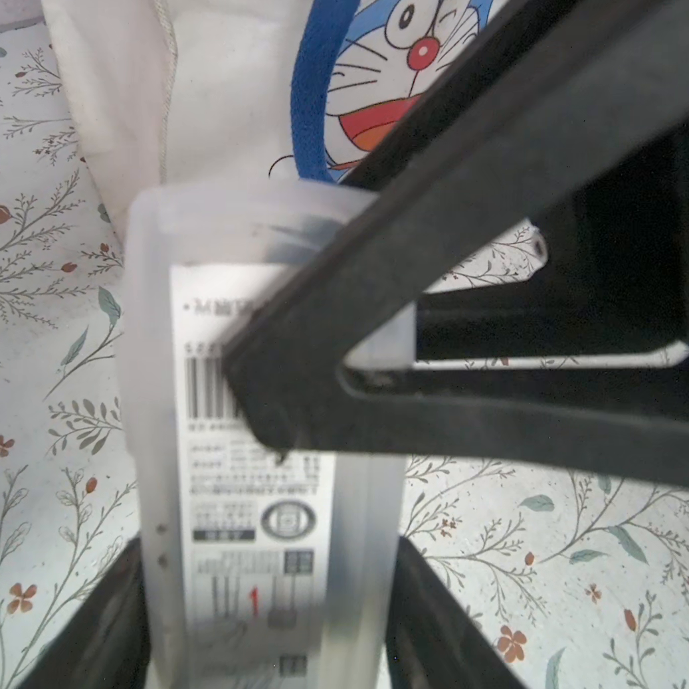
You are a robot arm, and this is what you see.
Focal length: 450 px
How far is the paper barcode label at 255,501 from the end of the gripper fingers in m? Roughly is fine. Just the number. 0.03
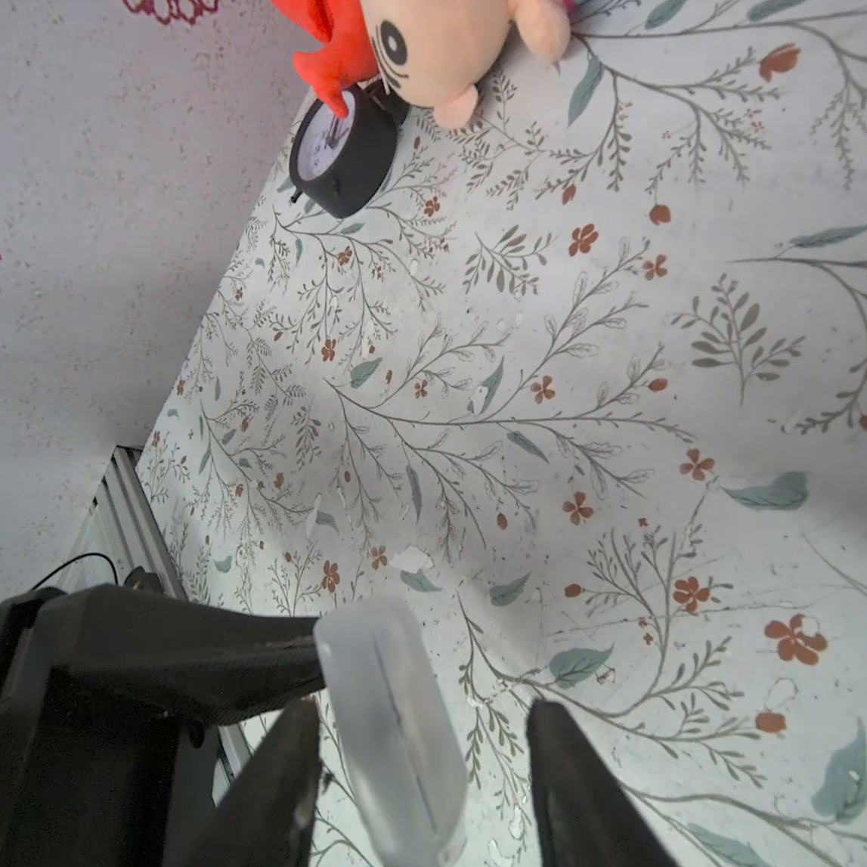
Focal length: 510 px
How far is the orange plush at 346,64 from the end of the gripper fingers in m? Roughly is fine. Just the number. 0.42
